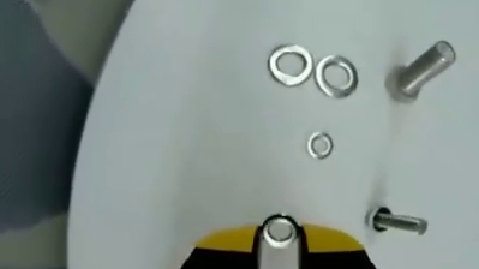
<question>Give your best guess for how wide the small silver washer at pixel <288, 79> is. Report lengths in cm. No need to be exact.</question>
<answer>3cm</answer>
